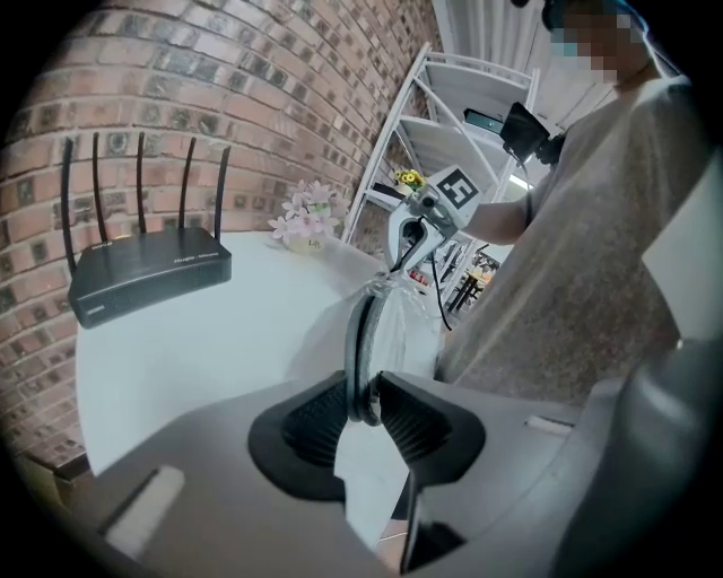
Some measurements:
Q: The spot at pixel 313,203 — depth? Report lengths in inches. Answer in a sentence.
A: From the viewpoint of this photo, the spot at pixel 313,203 is 15.0 inches away.
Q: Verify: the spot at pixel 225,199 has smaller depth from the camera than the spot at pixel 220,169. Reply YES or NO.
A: NO
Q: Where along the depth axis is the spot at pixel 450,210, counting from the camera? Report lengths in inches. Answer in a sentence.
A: From the lens, the spot at pixel 450,210 is about 9.4 inches away.
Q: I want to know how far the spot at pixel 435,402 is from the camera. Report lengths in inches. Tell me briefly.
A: The spot at pixel 435,402 sits 2.4 inches from the camera.
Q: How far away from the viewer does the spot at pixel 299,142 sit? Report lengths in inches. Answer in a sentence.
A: Seen from the camera, the spot at pixel 299,142 lies at a depth of 17.1 inches.
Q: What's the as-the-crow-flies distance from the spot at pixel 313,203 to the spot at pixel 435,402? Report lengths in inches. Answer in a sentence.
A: Measured in 3D, the distance from the spot at pixel 313,203 to the spot at pixel 435,402 is 17.0 inches.
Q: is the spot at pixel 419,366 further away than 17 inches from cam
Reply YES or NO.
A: NO
